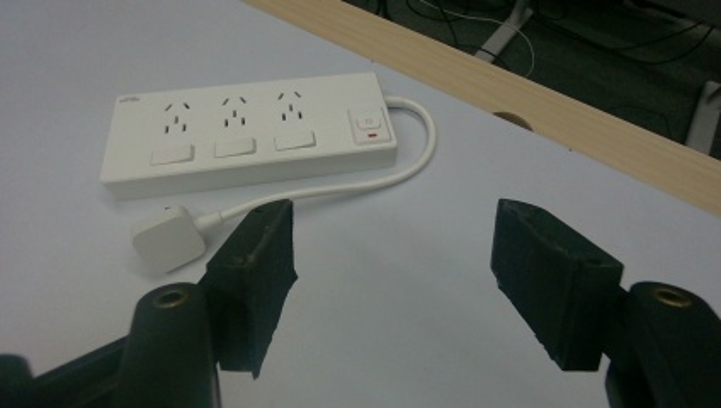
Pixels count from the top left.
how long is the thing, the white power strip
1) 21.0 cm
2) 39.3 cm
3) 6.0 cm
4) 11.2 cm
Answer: 1
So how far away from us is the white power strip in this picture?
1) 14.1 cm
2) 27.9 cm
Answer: 2
